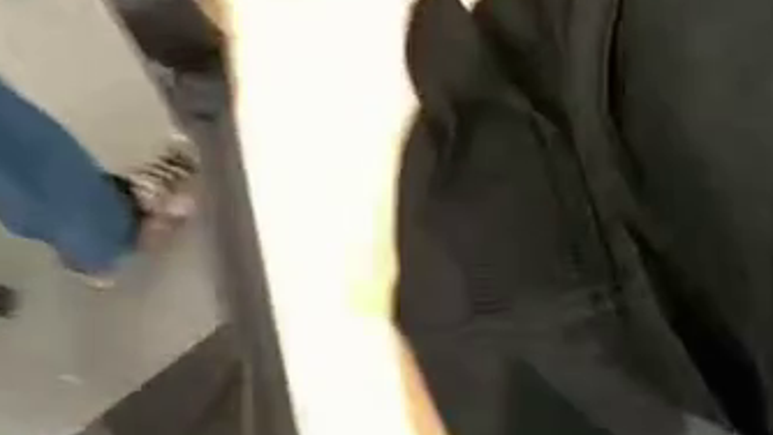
Input: How far does the backpack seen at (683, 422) sit from the gripper fingertips (mm)? Leave out the unit.
Output: 46
